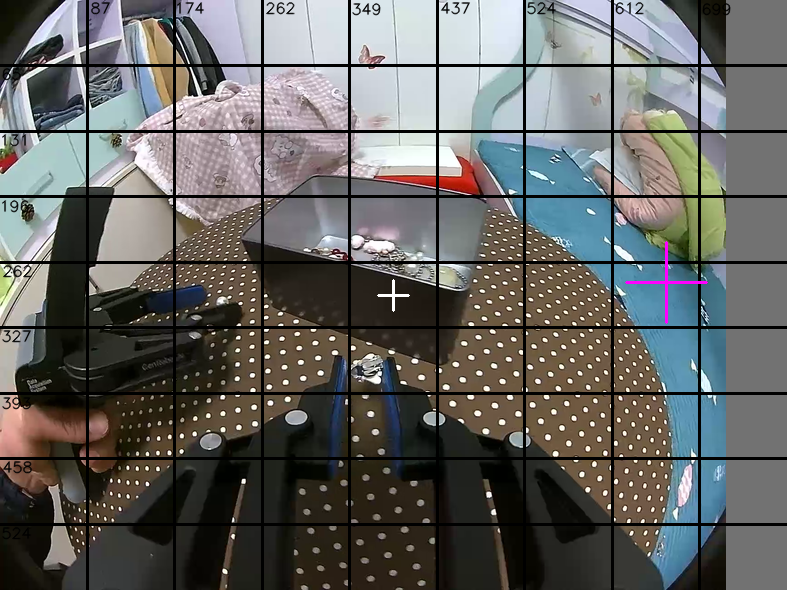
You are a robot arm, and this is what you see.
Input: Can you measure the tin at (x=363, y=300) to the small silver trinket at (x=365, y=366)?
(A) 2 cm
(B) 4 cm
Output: B
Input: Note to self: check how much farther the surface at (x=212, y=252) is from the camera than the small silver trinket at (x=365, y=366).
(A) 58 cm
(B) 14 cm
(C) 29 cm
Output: B
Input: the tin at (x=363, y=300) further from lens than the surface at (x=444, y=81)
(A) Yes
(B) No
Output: B
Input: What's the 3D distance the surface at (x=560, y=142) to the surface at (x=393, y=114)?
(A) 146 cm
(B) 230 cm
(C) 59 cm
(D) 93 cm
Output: D
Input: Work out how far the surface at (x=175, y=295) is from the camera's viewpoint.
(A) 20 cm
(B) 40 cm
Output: A
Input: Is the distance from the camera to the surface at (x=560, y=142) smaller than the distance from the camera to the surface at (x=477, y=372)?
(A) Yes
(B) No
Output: B
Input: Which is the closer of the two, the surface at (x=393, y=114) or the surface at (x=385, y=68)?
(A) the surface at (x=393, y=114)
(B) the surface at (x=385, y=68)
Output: B
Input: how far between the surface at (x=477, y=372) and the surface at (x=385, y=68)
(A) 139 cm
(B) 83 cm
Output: A
